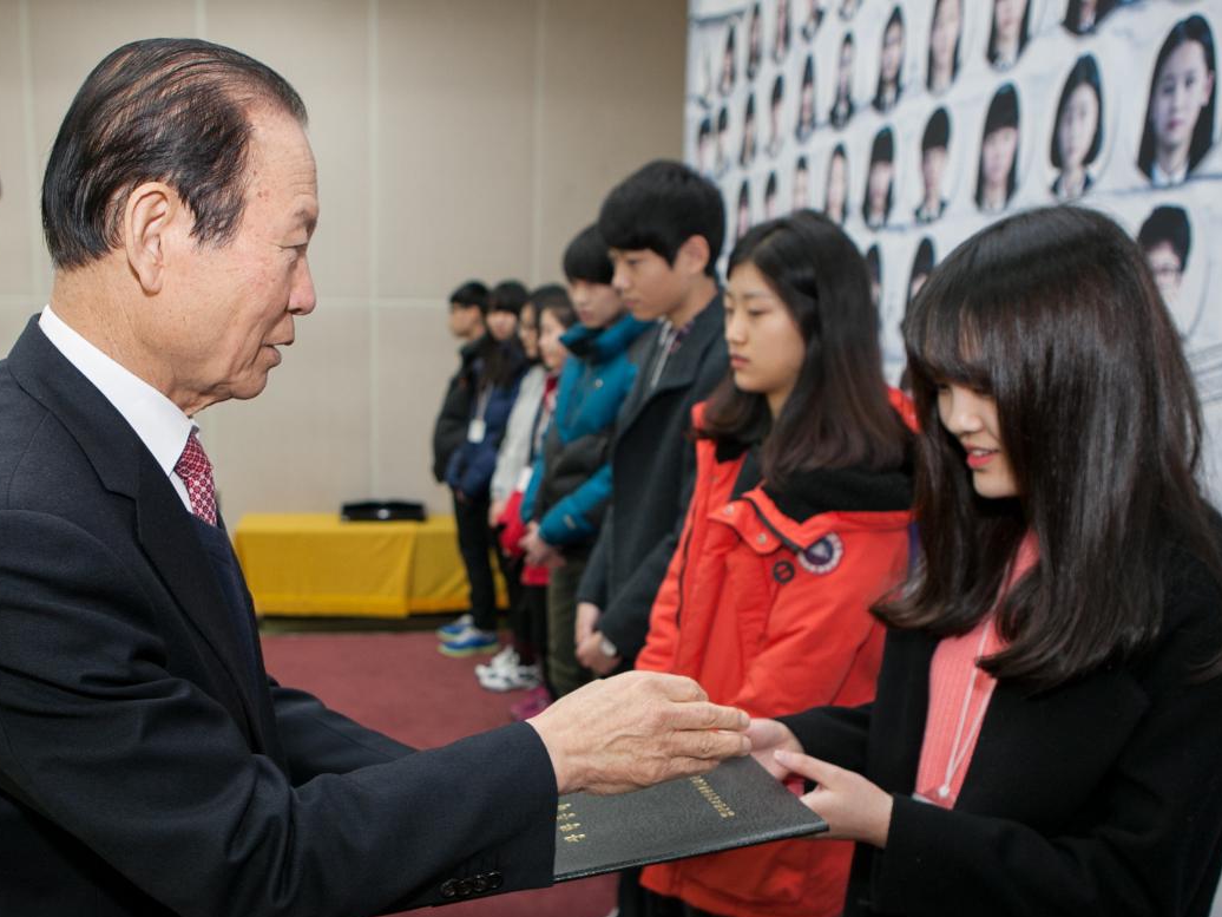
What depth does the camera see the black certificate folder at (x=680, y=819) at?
149.0 centimeters
